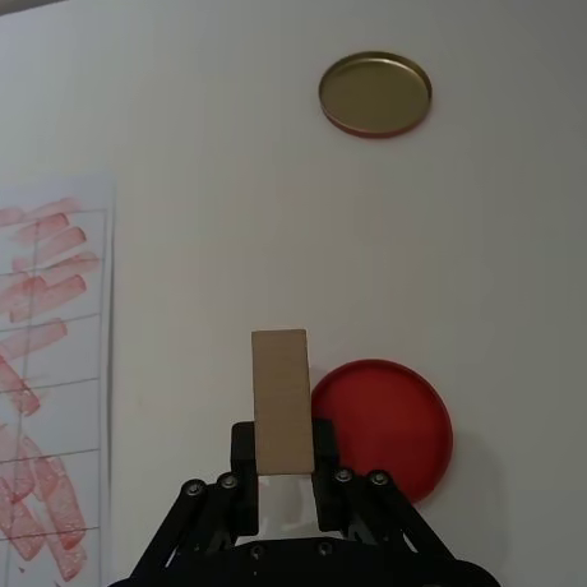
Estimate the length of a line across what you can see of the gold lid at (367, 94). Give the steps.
Actual size ≈ 6.6 cm
Edge pixels: (319, 94), (431, 94)
Size in the image = 431 - 319 = 112 px
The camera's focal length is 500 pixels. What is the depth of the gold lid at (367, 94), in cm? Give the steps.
Depth = focal length · actual size / size in the image = 500 · 6.6 / 112 = 29.5 cm
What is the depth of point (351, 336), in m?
0.240
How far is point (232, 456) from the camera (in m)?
0.157
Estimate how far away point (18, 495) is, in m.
0.220
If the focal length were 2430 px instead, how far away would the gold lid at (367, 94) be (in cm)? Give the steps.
Depth = focal length · actual size / size in the image = 2430 · 6.6 / 112 = 143.2 cm
